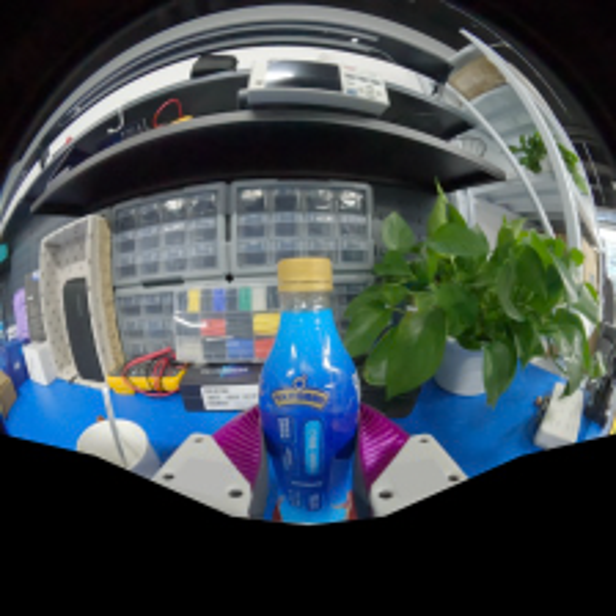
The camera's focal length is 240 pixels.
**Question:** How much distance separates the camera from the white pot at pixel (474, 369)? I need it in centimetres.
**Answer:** 30.3 centimetres.

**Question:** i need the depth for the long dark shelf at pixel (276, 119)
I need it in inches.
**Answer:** 10.5 inches.

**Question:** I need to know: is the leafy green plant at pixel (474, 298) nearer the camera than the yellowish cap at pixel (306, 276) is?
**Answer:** No.

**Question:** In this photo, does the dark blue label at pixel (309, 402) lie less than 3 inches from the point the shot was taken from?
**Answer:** No.

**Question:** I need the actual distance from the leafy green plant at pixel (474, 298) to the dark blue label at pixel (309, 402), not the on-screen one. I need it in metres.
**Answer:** 0.215 metres.

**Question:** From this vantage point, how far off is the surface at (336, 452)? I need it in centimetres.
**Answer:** 10.1 centimetres.

